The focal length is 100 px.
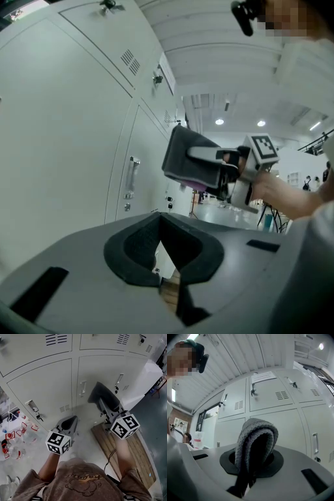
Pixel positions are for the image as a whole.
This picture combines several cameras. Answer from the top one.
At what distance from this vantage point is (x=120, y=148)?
20.0 centimetres

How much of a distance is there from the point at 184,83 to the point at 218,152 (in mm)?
1755

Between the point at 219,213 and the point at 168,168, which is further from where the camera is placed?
the point at 219,213

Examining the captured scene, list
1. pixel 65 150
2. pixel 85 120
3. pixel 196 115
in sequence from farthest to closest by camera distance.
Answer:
pixel 196 115 → pixel 85 120 → pixel 65 150

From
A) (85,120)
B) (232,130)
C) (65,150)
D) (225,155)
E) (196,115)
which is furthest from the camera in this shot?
(232,130)

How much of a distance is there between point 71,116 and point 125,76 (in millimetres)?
174

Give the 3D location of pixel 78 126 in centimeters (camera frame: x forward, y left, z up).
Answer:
(10.9, 13.3, 6.2)

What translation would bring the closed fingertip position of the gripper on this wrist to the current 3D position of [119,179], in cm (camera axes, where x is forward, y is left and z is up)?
(9.2, 10.2, 2.5)

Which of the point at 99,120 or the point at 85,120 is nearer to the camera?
the point at 85,120

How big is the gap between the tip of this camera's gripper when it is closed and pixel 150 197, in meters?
0.243

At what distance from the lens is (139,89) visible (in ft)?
0.772

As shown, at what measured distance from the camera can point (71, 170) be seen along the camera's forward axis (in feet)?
0.353

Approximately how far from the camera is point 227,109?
425.7 cm

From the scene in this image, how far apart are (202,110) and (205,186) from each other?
5695 mm

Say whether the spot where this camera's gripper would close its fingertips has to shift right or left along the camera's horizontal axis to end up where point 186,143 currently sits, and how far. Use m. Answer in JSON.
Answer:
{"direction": "right", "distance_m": 0.048}

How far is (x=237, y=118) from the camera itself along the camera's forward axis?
4631 millimetres

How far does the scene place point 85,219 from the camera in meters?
0.126

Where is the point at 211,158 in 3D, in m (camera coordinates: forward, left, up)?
(0.184, -0.086, 0.016)

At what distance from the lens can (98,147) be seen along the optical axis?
0.149 metres

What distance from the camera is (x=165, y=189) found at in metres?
0.480

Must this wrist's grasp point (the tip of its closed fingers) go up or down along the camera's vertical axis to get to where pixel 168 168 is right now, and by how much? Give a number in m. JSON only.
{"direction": "up", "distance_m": 0.049}

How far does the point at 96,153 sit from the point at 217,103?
18.372 ft

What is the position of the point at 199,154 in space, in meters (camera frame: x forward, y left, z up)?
(0.199, -0.067, 0.026)

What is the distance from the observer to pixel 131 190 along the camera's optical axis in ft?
0.799

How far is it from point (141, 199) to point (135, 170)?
0.320ft

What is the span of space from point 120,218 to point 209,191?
21.8 centimetres

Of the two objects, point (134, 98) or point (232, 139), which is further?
point (232, 139)
